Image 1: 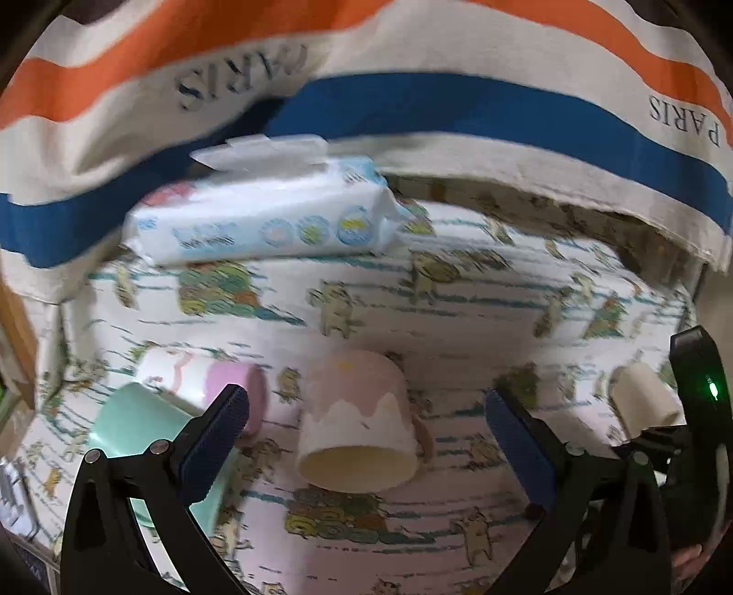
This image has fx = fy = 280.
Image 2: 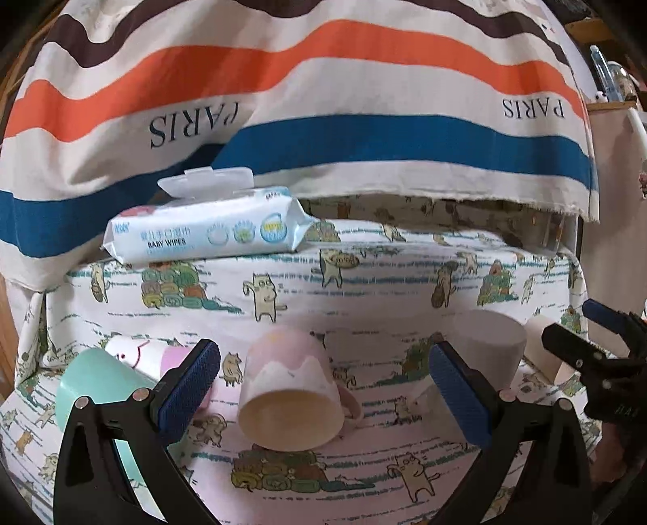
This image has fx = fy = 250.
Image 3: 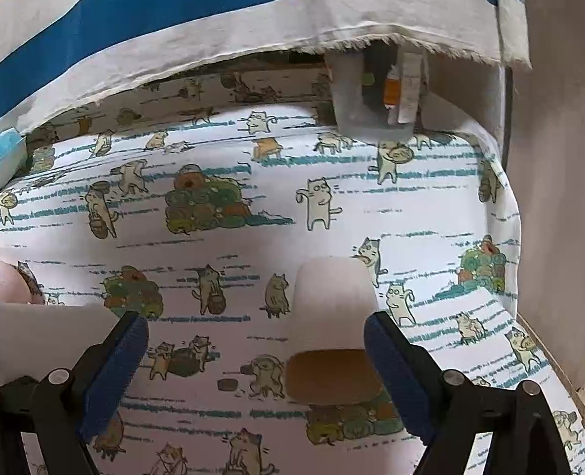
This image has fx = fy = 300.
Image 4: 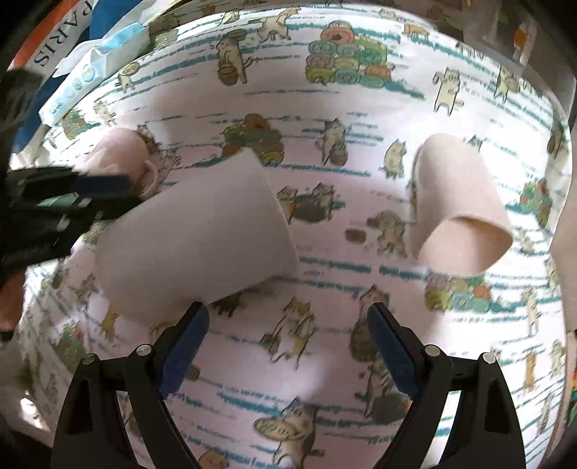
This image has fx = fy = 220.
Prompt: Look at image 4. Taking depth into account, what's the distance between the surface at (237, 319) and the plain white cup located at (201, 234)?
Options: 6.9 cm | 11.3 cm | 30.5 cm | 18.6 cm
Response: 6.9 cm

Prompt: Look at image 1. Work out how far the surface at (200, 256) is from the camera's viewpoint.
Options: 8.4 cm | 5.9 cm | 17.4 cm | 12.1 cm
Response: 17.4 cm

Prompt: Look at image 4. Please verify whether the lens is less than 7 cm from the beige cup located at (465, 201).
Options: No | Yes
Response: No

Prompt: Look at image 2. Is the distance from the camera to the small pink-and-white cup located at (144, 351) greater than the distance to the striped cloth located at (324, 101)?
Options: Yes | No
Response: No

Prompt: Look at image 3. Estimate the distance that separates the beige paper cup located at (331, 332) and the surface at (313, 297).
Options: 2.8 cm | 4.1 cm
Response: 4.1 cm

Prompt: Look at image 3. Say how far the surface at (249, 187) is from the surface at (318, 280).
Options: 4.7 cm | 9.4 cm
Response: 9.4 cm

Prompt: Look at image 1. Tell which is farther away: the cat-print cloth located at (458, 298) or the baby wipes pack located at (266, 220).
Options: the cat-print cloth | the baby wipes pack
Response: the cat-print cloth

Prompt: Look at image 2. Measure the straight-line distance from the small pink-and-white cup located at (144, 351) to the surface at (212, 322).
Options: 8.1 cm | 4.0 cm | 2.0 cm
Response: 8.1 cm

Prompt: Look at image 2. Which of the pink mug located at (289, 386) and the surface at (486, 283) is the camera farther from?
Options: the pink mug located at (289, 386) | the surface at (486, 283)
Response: the surface at (486, 283)

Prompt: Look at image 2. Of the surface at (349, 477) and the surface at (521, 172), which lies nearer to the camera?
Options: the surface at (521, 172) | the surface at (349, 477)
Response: the surface at (349, 477)

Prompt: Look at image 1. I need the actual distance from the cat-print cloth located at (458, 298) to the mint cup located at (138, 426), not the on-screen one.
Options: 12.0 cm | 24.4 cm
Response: 24.4 cm

